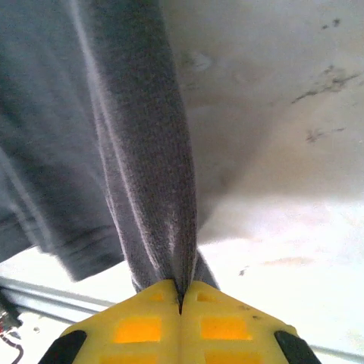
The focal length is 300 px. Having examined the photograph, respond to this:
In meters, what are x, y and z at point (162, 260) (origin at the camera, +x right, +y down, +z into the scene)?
(-0.007, 0.028, 0.107)

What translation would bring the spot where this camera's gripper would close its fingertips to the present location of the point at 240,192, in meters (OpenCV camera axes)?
(0.023, -0.032, 0.024)

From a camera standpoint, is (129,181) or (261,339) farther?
(129,181)

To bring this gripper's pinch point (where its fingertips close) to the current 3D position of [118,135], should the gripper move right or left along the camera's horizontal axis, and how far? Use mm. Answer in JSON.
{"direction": "left", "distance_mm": 21}

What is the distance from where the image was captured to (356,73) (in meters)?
0.079

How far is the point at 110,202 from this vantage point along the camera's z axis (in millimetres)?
136

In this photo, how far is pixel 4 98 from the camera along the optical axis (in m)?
0.133

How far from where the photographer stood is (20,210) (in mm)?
171

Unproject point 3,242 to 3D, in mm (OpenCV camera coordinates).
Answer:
(-111, 38, 182)

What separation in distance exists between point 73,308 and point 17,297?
0.339 feet

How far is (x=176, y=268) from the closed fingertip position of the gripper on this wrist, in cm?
1.3

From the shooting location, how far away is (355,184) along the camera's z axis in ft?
0.314

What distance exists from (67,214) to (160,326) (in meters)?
0.103

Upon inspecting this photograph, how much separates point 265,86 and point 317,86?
0.048ft

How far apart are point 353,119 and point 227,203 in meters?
0.055

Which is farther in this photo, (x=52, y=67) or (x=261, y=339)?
(x=52, y=67)

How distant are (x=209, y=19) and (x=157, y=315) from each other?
82 millimetres

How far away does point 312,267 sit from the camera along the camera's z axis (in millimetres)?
122

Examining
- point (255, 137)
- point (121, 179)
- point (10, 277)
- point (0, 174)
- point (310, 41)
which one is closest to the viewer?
point (310, 41)

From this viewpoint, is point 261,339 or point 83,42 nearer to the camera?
point 261,339

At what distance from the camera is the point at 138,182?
103mm

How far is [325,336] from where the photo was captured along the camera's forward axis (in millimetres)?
142

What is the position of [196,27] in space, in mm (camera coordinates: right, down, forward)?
(4, -46, 89)

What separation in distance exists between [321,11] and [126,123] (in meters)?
0.063

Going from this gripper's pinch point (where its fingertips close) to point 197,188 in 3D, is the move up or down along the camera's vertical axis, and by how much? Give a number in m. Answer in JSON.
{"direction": "up", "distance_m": 0.034}

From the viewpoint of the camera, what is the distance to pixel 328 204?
0.340 feet

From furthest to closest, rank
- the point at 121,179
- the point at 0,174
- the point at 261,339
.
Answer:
1. the point at 0,174
2. the point at 121,179
3. the point at 261,339
